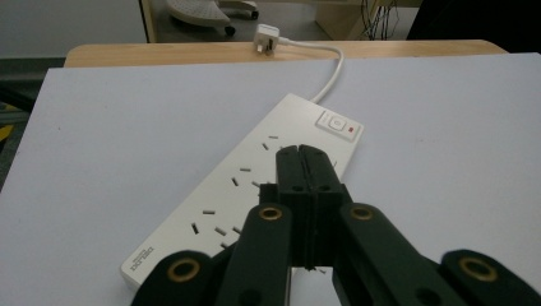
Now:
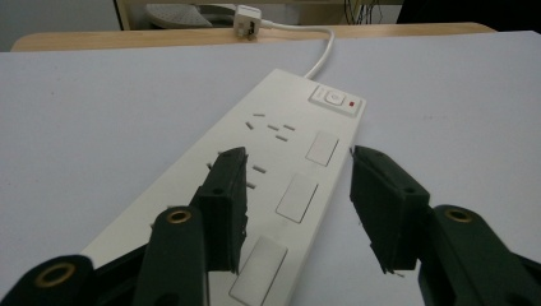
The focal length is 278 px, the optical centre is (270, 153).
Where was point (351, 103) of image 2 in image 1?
[350, 129]
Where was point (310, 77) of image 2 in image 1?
[319, 99]
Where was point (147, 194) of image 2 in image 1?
[187, 201]
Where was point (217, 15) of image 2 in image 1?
[235, 10]
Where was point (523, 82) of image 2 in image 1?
[515, 108]
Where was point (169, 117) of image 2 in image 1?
[198, 132]
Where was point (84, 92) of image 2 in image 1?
[130, 106]
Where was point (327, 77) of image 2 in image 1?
[334, 97]
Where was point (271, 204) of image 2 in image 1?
hidden
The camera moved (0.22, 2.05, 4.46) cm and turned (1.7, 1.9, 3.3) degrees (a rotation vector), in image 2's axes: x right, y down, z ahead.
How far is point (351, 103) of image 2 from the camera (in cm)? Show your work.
Match in image 1: (350, 129)
Lens distortion: small
Corrected for the turn = (350, 129) rotated by (-1.7, -1.9, -3.3) degrees = (339, 133)
Parallax in y = 133 - 103 = 30 px
Pixels from centre = 133 - 153 = -20 px
Depth = (focal length * move down - pixels from centre * move ahead) / parallax = (278 * 2.05 - (-20) * 4.46) / 30 = (569.9 - (-89.2)) / 30 = 659.1 / 30 = 22.0 cm
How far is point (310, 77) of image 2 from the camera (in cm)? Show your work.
Match in image 1: (319, 99)
Lens distortion: small
Corrected for the turn = (319, 99) rotated by (-1.7, -1.9, -3.3) degrees = (306, 105)
Parallax in y = 105 - 77 = 28 px
Pixels from centre = 105 - 153 = -48 px
Depth = (focal length * move down - pixels from centre * move ahead) / parallax = (278 * 2.05 - (-48) * 4.46) / 28 = (569.9 - (-214.08)) / 28 = 783.98 / 28 = 28.0 cm
